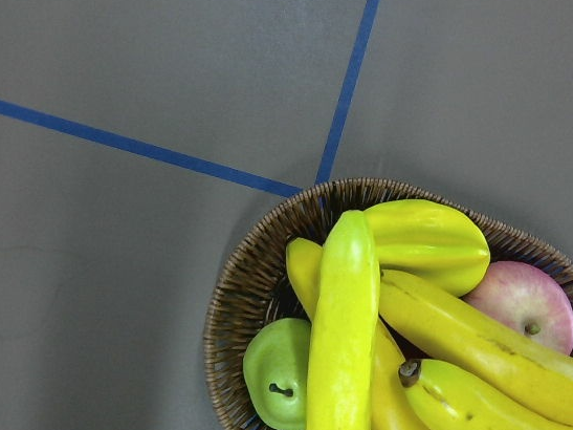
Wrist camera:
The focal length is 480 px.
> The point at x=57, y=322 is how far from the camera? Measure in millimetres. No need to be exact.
about 363mm
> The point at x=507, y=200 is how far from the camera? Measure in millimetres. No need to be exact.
about 402mm
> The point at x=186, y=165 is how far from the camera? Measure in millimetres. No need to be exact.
about 377mm
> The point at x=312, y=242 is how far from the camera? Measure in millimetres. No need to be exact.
about 342mm
